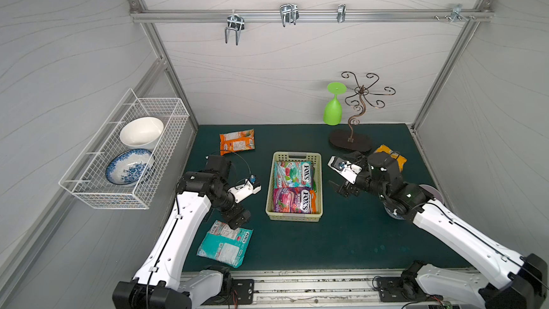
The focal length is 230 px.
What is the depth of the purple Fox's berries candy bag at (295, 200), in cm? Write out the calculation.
Edges: (295, 186), (295, 213)
Physical span ≈ 10.8 cm
Span in pixels = 213 - 186 = 27 px
Depth = focal length * physical span / span in pixels = 230 * 10.8 / 27 = 92.0 cm
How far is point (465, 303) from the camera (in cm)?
52.8
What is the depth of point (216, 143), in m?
1.161
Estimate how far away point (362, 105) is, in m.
0.984
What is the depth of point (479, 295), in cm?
47.1
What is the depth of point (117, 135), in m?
0.678
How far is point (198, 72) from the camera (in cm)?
101.9
